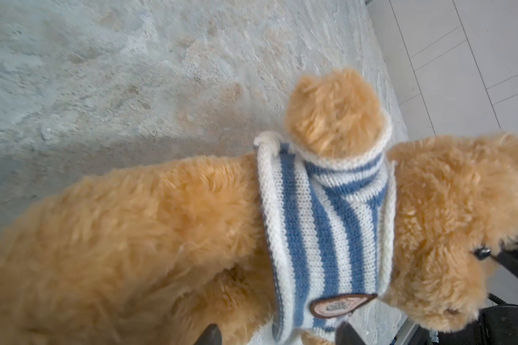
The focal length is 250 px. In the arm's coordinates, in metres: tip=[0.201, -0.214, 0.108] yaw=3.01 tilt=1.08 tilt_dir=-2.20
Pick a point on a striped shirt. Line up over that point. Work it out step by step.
Striped shirt: at (328, 203)
Spot straight below the gripper: (172, 329)
Offset right in the image ≈ 0.013 m
Offset up in the image ≈ 0.049 m
Image right, in the arm's axes = (cos(yaw), sin(yaw)) = (cos(3.01), sin(3.01)) = (-0.991, 0.131)
Image up, in the arm's axes = (-sin(yaw), cos(yaw)) = (-0.131, -0.991)
Move = offset right * image right + offset up * image up = 0.013 * (-0.991, 0.131) + 0.049 * (-0.131, -0.991) = (-0.019, -0.047) m
New position = tip + move = (0.201, -0.214) + (-0.019, -0.047) = (0.182, -0.261) m
Length of the move = sqrt((-0.019)^2 + (-0.047)^2) = 0.051 m
Lined up before moving (within 0.02 m)? 0.051 >= 0.02, so no
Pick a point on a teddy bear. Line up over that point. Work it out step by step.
Teddy bear: at (160, 250)
Spot straight below the gripper: (172, 329)
Offset right in the image ≈ -0.043 m
Offset up in the image ≈ 0.028 m
Image right, in the arm's axes = (cos(yaw), sin(yaw)) = (cos(3.01), sin(3.01)) = (-0.991, 0.131)
Image up, in the arm's axes = (-sin(yaw), cos(yaw)) = (-0.131, -0.991)
Move = offset right * image right + offset up * image up = -0.043 * (-0.991, 0.131) + 0.028 * (-0.131, -0.991) = (0.039, -0.033) m
New position = tip + move = (0.201, -0.214) + (0.039, -0.033) = (0.240, -0.247) m
Length of the move = sqrt(0.039^2 + (-0.033)^2) = 0.051 m
Lined up before moving (within 0.02 m)? 0.051 >= 0.02, so no
